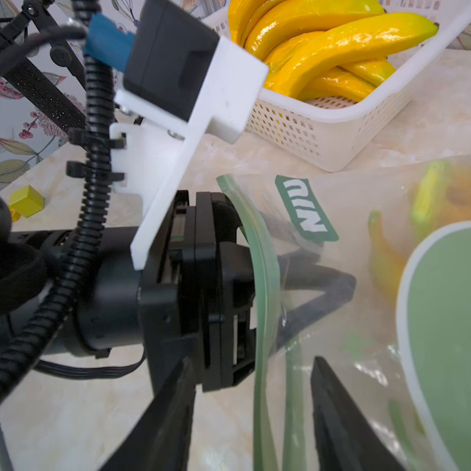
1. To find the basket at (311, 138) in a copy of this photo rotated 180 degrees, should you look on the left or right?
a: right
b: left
b
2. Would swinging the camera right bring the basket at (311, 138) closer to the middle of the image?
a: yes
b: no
a
